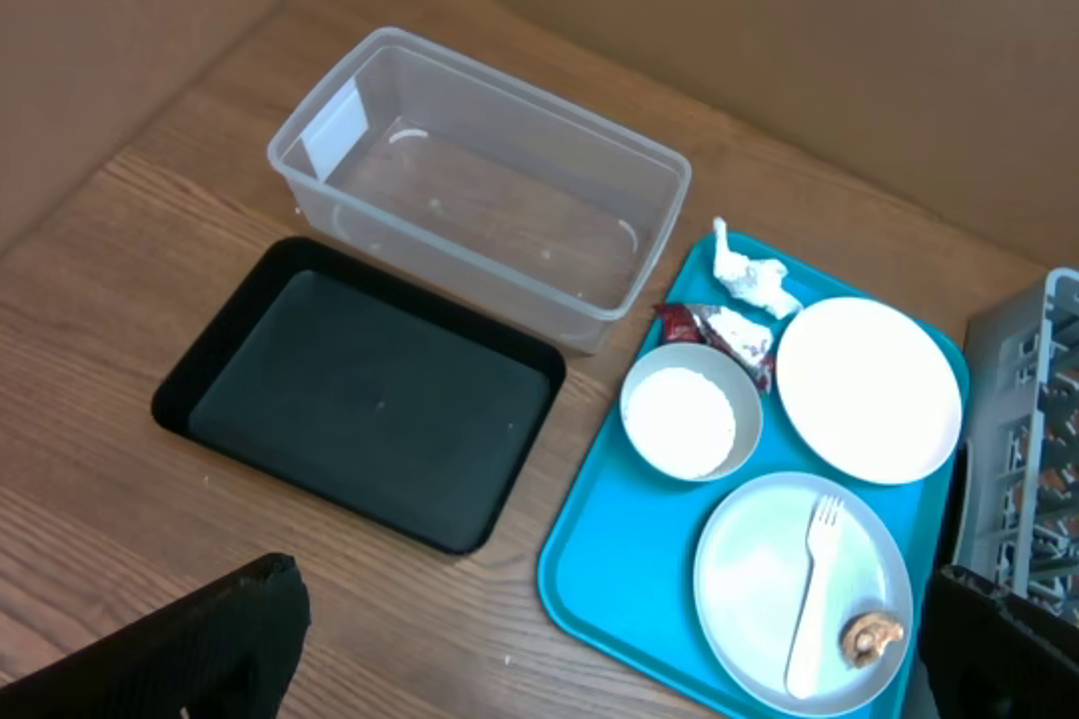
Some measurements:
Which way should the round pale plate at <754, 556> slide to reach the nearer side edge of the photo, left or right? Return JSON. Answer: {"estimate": "right"}
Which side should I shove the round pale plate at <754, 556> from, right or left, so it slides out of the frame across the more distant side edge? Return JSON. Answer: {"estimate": "right"}
